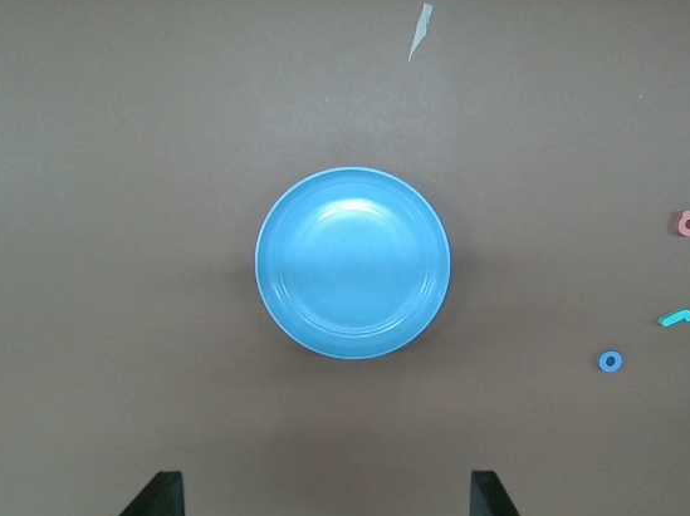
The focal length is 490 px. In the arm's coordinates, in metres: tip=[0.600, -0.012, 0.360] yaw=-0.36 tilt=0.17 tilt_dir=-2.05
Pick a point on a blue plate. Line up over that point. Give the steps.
Blue plate: at (353, 255)
Going straight down, the gripper lands at: (356, 268)
Gap right in the picture ≈ -0.002 m
Gap up in the picture ≈ 0.014 m
Picture right, in the arm's axes = (cos(yaw), sin(yaw)) = (cos(-0.36), sin(-0.36)) = (0.936, -0.352)
Picture up, in the arm's axes = (-sin(yaw), cos(yaw)) = (0.352, 0.936)
Move = gap right × picture right + gap up × picture up = -0.002 × (0.936, -0.352) + 0.014 × (0.352, 0.936) = (0.003, 0.014) m
New position = tip + move = (0.600, -0.012) + (0.003, 0.014) = (0.603, 0.002) m
Length of the move = √(0.003² + 0.014²) = 0.014 m
Lined up before moving (within 0.02 m)? 0.014 < 0.02, so yes
